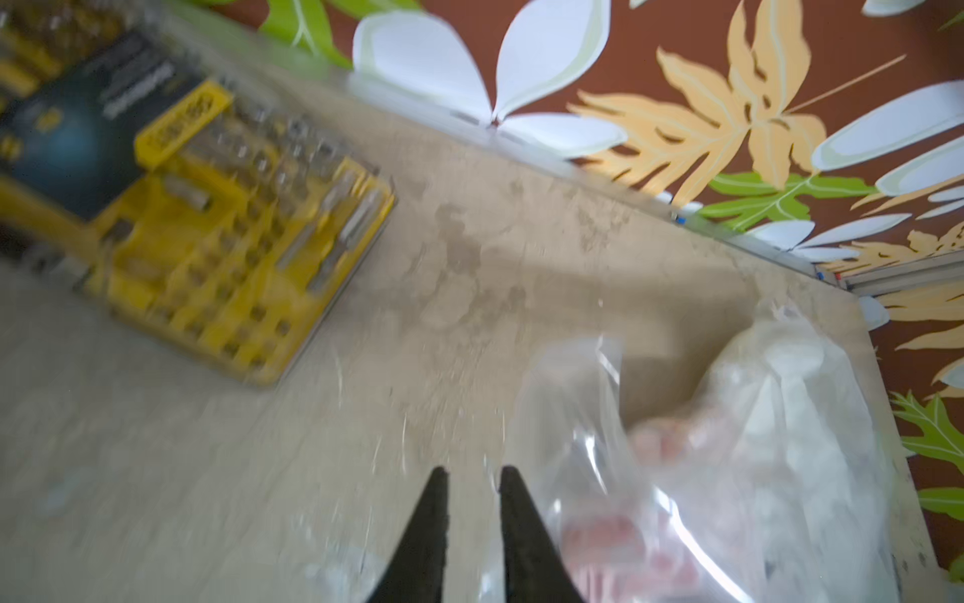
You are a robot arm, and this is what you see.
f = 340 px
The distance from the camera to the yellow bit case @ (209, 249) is 13 centimeters.
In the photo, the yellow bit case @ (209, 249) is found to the left of the gripper.
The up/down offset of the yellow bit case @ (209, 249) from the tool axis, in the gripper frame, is 4 centimeters up.
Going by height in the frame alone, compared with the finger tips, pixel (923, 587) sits lower.
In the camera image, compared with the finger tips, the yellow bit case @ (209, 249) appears higher.
